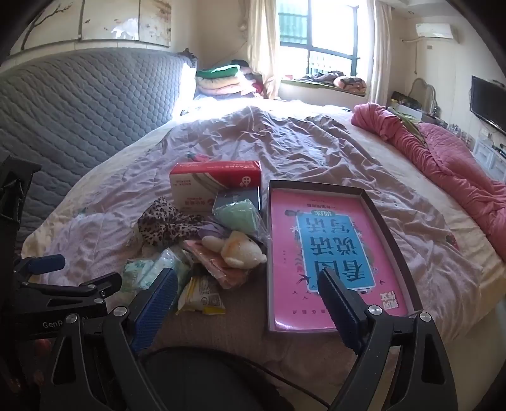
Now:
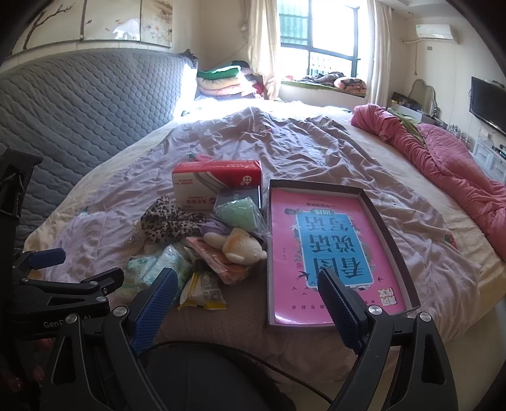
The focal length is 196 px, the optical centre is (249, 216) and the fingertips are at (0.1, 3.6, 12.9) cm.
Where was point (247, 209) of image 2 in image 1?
[246, 211]
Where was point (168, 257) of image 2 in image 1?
[165, 261]
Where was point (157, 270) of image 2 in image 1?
[154, 274]
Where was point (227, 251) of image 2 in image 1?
[225, 255]
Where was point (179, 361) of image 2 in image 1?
[177, 368]
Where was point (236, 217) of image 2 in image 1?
[235, 219]
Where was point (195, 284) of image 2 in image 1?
[193, 289]
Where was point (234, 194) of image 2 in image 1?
[233, 195]
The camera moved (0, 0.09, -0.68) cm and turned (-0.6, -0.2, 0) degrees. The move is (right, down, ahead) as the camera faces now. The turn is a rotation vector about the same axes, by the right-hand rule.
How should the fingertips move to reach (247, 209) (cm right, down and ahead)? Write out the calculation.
Match in image 1: (246, 211)
Lens distortion: small
Without the rotation = (246, 211) rotated by (0.6, 0.2, 0) degrees = (247, 209)
Parallax in x = 247 − 247 = 0 px, too small to triangulate
Depth by eye ≈ 25.0 cm
Right of the camera = (x − centre x) × depth / focal length = (247 − 249) × 25.0 / 196 = -0.3 cm
Down from the camera = (y − centre y) × depth / focal length = (209 − 216) × 25.0 / 196 = -0.9 cm
From the fingertips = (right, down, depth) − fingertips = (-0.3, -0.9, 25.0) − (0.1, 3.6, 12.9) = (-0.4, -4.5, 12.1) cm
Is that point where the fingertips would close? no
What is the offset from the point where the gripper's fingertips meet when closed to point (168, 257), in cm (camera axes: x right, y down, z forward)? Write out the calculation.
Match in image 1: (165, 261)
Lens distortion: small
Without the rotation = (165, 261) rotated by (0.6, 0.2, 0) degrees = (166, 259)
Parallax in x = 166 − 168 = -2 px, too small to triangulate
Depth by eye ≈ 24.5 cm
Right of the camera ≈ -10.9 cm
Down from the camera ≈ 5.6 cm
From the fingertips = (right, down, depth) − fingertips = (-10.9, 5.6, 24.5) − (0.1, 3.6, 12.9) = (-11.0, 2.0, 11.6) cm
Is that point where the fingertips would close? no
